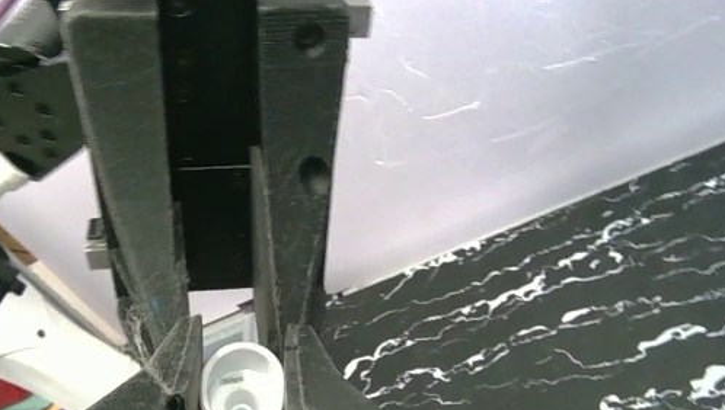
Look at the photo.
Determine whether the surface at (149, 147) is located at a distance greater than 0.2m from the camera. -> no
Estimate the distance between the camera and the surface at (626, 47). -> 0.683m
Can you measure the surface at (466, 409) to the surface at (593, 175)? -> 0.312m
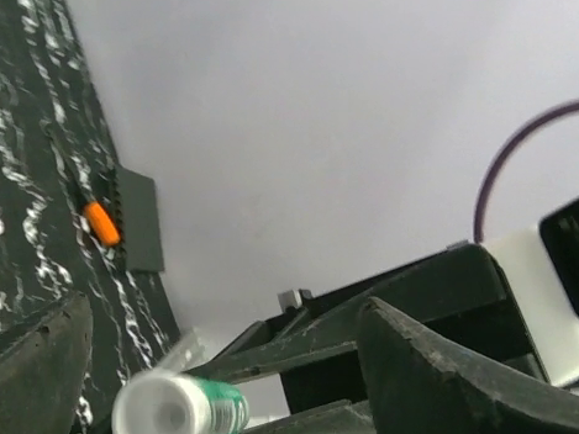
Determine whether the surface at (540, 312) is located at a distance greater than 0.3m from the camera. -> no
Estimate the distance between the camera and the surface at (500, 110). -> 0.710m
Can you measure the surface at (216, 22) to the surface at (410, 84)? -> 0.297m
